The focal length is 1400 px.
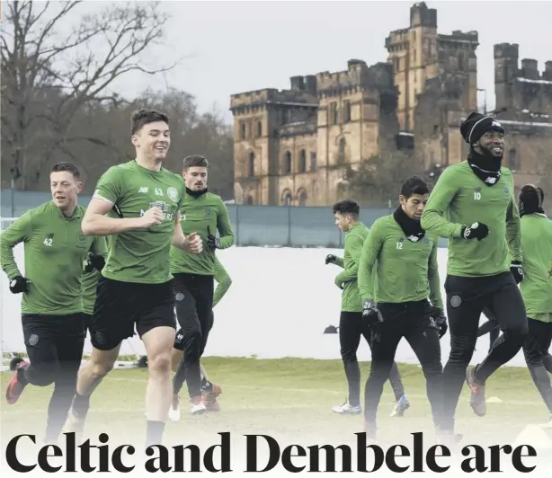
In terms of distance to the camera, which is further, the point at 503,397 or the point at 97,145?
the point at 97,145

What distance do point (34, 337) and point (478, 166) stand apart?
315 centimetres

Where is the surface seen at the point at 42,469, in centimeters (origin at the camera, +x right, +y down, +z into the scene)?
(-130, 129, 781)

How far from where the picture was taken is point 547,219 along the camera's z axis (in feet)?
36.8

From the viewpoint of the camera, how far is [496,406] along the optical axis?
12.2m

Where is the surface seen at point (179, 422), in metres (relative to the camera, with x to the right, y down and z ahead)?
(-0.75, 1.43, 10.90)

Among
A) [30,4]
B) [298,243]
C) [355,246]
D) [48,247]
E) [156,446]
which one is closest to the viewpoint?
[156,446]

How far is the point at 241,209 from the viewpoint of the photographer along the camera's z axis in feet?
103

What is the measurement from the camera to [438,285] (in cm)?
965

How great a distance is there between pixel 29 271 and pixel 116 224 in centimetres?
166

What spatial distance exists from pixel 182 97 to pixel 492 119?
3777 cm

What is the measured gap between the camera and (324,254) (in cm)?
2152

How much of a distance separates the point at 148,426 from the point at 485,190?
8.57 feet

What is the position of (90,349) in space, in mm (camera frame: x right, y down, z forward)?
(-2468, 1464, 18625)

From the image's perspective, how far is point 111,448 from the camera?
29.2 feet

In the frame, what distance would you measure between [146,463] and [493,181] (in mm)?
2870

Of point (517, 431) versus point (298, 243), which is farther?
point (298, 243)

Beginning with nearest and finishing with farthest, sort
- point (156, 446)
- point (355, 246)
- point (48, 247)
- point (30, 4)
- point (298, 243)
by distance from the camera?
point (156, 446) < point (48, 247) < point (355, 246) < point (298, 243) < point (30, 4)

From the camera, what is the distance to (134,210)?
826 cm

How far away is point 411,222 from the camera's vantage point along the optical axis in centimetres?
942

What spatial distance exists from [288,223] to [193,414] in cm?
1953

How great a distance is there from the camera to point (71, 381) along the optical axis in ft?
30.0

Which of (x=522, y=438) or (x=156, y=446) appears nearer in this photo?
(x=156, y=446)
